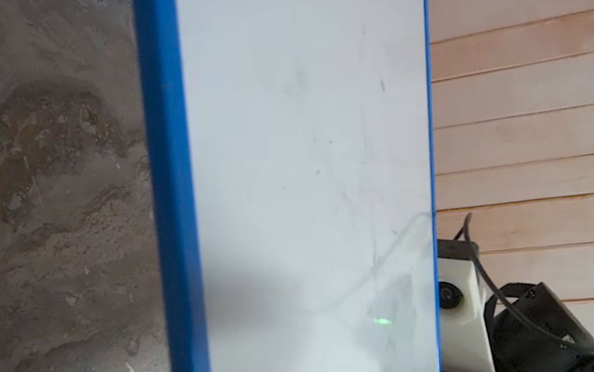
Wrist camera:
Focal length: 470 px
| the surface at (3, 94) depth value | 221 millimeters |
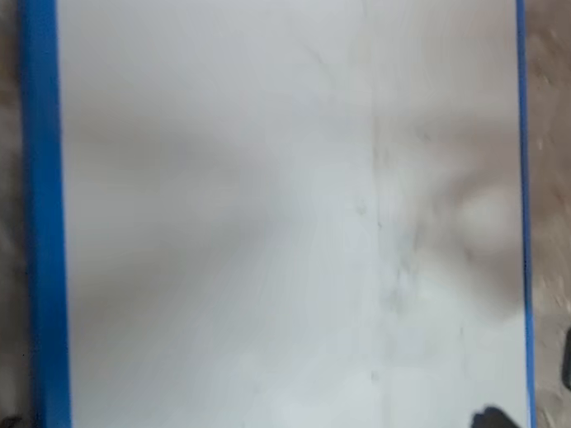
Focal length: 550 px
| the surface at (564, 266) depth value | 286 millimeters |
